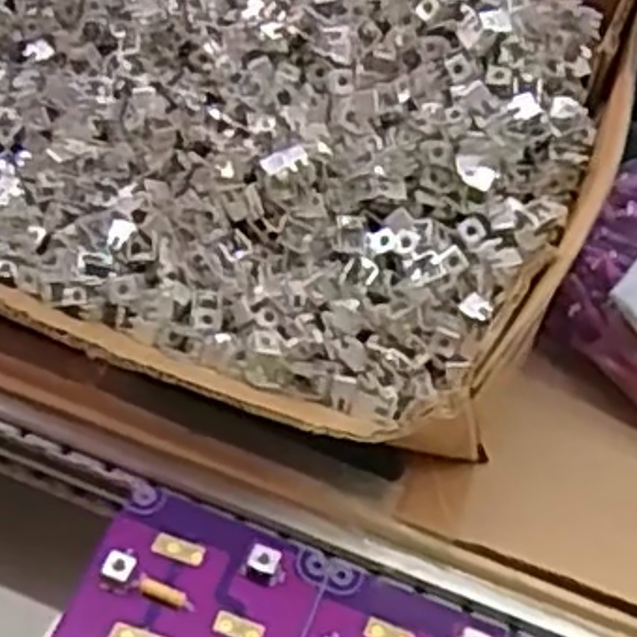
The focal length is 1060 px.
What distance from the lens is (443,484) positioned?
0.433 metres

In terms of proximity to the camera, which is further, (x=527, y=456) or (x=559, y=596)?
(x=527, y=456)

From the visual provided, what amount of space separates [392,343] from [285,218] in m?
0.068

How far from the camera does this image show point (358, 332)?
42.2cm

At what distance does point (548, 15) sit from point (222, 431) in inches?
9.30

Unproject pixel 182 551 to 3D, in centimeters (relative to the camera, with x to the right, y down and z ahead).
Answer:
(-5.2, 9.0, 41.0)

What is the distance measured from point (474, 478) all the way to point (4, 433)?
195mm

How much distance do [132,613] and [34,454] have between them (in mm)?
89

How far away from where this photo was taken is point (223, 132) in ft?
1.505

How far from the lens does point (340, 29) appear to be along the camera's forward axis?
468mm

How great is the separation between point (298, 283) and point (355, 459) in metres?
0.074

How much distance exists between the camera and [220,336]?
42.0 cm

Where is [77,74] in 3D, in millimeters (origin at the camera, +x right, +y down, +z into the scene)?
(-112, -113, 489)

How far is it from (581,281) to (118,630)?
24.0 cm

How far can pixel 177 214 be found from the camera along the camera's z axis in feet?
1.474

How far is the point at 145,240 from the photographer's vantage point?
0.445 m

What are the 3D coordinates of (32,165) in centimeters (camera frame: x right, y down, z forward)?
(-12.7, -6.8, 47.0)

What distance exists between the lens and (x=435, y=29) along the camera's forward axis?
466 millimetres

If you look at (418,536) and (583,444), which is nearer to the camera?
(418,536)

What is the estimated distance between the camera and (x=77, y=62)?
49.3 centimetres
